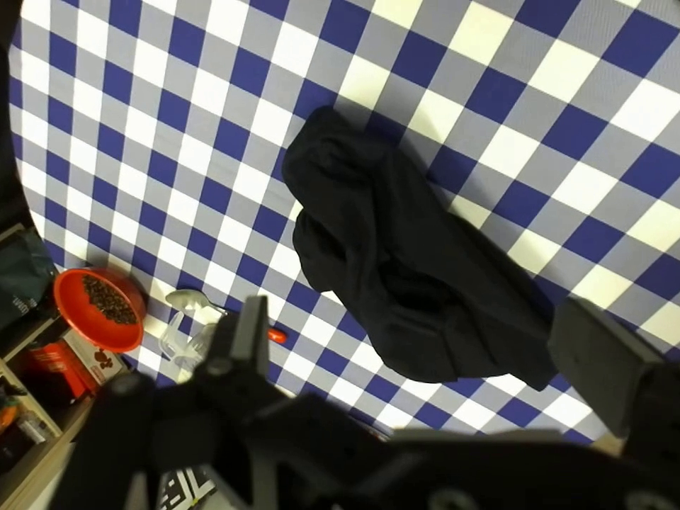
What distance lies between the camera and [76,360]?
187.4 cm

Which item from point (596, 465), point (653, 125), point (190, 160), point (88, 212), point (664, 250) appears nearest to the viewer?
point (596, 465)

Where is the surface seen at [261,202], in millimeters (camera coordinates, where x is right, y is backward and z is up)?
(-101, -654, 67)

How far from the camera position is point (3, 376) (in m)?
1.676

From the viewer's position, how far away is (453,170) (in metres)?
0.550

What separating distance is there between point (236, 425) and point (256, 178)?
557 mm

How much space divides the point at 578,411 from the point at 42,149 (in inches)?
31.96

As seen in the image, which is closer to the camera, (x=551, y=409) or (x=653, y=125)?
(x=653, y=125)

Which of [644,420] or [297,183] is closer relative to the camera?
[644,420]

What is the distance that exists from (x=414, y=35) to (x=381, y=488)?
1.588 feet

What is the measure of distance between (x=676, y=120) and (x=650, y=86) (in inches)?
1.50

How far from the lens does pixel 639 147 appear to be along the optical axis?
0.483 metres

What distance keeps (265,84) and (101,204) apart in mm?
343

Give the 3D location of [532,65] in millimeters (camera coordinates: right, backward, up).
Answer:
(171, -474, 169)

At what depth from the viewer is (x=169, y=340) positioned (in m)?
0.829

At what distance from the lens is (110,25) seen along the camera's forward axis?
0.590 m

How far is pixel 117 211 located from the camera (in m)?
0.742

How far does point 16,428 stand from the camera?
5.674ft

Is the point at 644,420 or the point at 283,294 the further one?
the point at 283,294

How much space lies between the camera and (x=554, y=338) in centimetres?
16.6

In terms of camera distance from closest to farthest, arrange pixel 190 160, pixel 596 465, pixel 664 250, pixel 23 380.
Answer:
pixel 596 465 < pixel 664 250 < pixel 190 160 < pixel 23 380

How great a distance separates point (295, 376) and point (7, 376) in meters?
1.351

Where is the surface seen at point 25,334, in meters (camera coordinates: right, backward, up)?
(-1.099, -1.758, -0.279)
